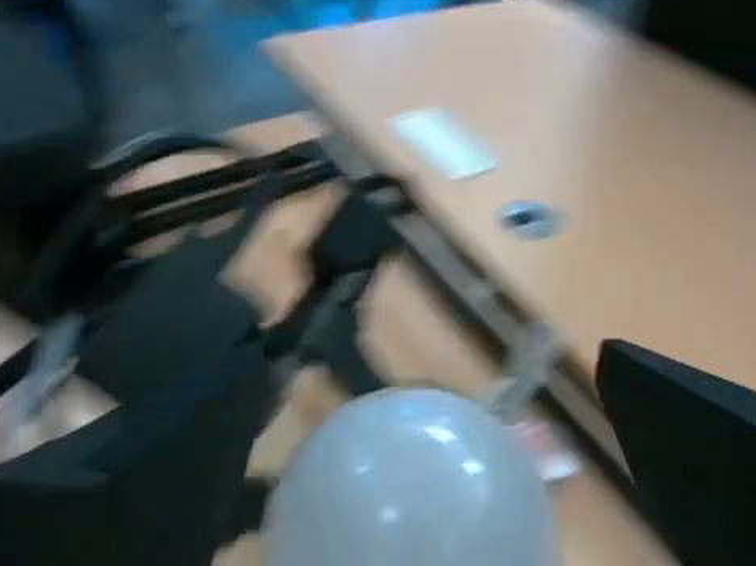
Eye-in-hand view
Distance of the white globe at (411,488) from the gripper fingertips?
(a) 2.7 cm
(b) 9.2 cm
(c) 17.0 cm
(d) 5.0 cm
a
